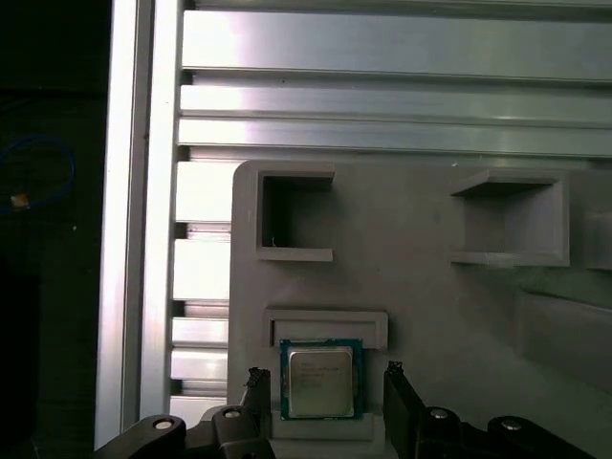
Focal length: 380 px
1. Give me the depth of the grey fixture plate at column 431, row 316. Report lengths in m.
0.186 metres
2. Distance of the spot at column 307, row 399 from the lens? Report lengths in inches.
6.7 inches
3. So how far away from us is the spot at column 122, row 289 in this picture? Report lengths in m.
0.194 metres
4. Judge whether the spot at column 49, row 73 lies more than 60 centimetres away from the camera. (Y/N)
Y
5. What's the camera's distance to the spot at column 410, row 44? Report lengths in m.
0.196 metres
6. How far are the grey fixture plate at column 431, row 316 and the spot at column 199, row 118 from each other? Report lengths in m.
0.155 metres
